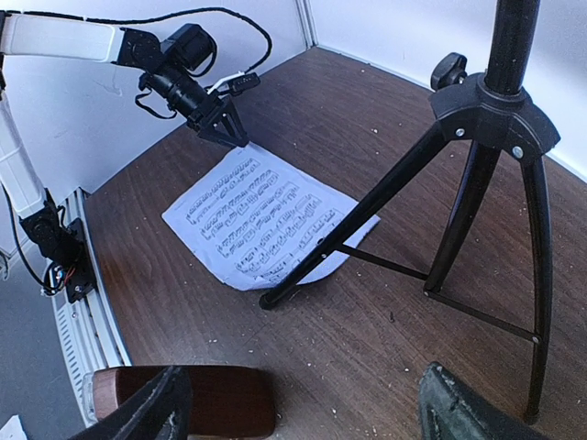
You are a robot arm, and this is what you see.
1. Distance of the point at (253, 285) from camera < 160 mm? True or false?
false
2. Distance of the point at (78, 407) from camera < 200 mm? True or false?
false
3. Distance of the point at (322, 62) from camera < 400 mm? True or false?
false
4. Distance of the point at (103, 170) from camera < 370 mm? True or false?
false
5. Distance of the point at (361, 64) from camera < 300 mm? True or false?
false
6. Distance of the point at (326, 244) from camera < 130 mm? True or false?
false
